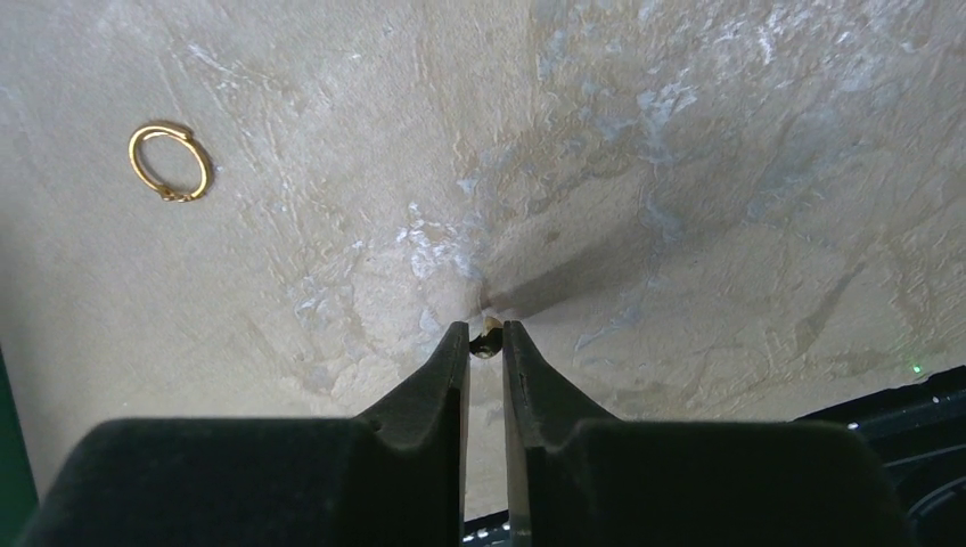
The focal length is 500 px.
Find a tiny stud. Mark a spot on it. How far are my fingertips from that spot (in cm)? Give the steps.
Where the fingertips would meet: pixel (486, 332), depth ≈ 15.0 cm
Tiny stud: pixel (488, 343), depth ≈ 15.8 cm
Ahead = object depth - fingertip depth = 15.8 - 15.0 = 0.8 cm
Right of the fingertips ≈ 0.0 cm
Down from the fingertips ≈ 0.5 cm
Distance = √(ahead² + right² + down²) = √(0.8² + 0.0² + 0.5²) = 0.9 cm
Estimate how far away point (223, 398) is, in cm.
19.5
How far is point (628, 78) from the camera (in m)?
0.113
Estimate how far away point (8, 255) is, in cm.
16.3
